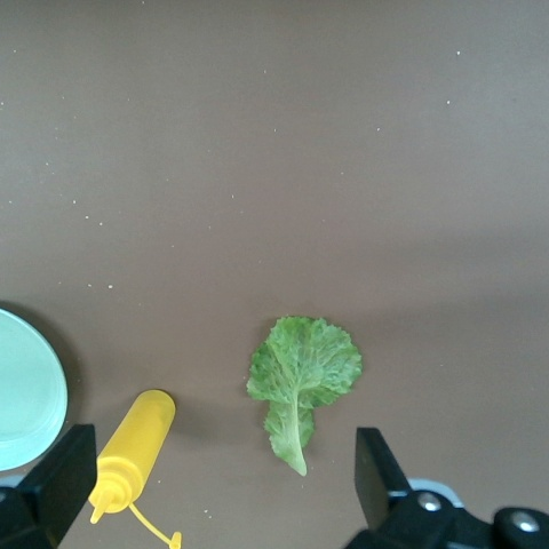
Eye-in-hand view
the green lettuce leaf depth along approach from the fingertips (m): 0.300
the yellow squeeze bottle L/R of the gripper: left
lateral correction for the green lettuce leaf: right
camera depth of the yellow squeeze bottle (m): 0.363
